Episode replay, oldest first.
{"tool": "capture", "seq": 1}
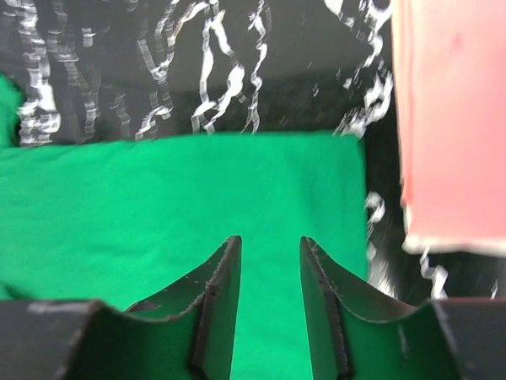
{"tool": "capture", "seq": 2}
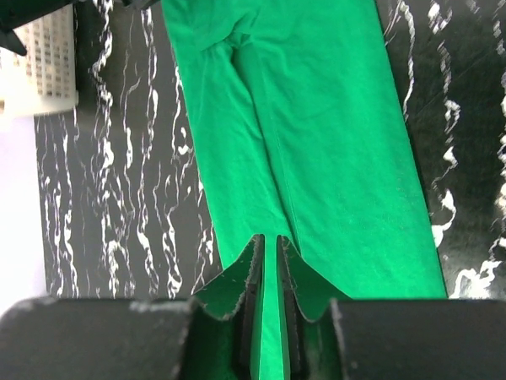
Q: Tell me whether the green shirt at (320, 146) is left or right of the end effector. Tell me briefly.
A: Right, as far as I can tell.
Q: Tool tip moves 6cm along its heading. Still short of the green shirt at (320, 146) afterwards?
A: yes
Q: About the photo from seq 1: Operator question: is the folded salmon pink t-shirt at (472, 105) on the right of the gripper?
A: yes
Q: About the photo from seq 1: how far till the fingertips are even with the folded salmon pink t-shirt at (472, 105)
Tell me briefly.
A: Around 4.8cm forward.
